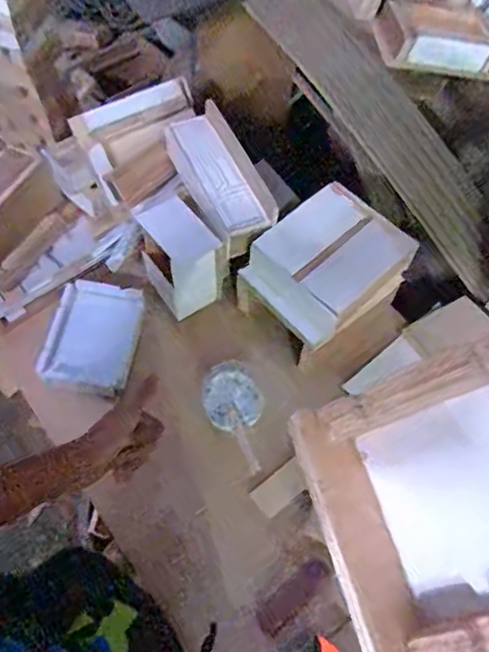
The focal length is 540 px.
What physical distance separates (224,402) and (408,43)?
493 millimetres

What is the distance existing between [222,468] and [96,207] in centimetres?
44.5

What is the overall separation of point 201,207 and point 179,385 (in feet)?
0.850

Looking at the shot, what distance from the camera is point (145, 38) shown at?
1.320 m

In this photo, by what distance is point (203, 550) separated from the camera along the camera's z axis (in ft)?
2.275

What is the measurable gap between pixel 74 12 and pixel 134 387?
96.3 cm

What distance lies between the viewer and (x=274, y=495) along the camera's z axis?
0.715 m

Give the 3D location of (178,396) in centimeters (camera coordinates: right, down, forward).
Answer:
(-9.5, 10.2, 77.5)

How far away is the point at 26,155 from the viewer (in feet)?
2.628

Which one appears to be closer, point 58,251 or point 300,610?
point 300,610

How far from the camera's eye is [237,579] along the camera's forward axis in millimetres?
675

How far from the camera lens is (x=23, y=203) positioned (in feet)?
2.580

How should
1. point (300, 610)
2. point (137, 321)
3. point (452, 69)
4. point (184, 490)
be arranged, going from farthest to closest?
1. point (137, 321)
2. point (184, 490)
3. point (300, 610)
4. point (452, 69)

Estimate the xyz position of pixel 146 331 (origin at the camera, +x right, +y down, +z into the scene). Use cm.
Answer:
(-14.7, 0.8, 80.8)

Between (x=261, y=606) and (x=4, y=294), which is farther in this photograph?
(x=4, y=294)

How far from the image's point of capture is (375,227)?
75.1 centimetres

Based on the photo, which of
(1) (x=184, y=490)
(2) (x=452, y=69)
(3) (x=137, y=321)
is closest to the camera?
(2) (x=452, y=69)

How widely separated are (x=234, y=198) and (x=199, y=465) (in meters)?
0.371

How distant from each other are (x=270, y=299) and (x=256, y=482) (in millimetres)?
250

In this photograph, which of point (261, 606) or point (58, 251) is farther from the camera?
point (58, 251)

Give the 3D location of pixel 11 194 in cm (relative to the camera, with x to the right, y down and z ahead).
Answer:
(-33.4, -18.8, 77.5)

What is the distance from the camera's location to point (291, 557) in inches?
26.75

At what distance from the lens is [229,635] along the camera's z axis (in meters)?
0.639
